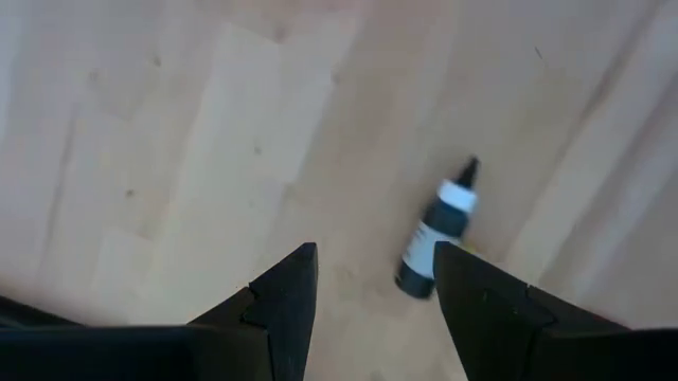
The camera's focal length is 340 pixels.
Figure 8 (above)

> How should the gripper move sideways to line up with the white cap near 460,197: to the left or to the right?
right
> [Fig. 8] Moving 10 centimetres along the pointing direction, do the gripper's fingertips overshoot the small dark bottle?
no
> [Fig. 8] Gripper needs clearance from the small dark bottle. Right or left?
left
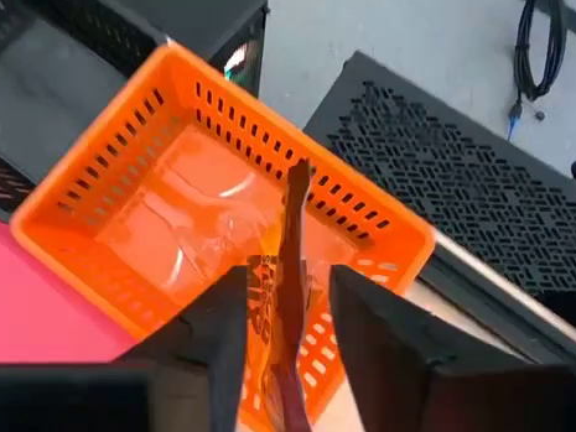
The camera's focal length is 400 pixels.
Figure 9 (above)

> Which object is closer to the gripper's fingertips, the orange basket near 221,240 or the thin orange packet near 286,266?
the thin orange packet
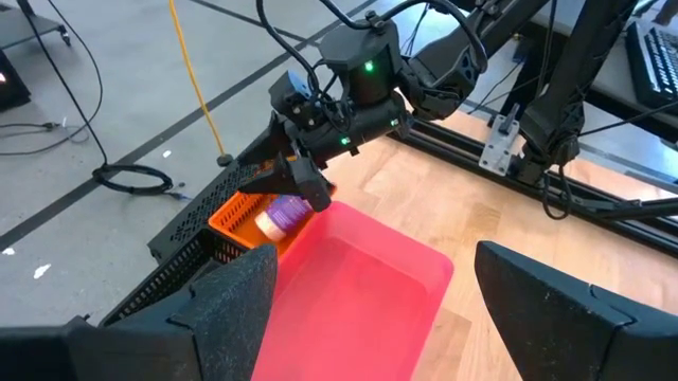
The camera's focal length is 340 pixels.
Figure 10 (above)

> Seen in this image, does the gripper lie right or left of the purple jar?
right
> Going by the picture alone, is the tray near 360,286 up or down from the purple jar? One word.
down
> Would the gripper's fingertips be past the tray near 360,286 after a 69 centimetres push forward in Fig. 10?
yes
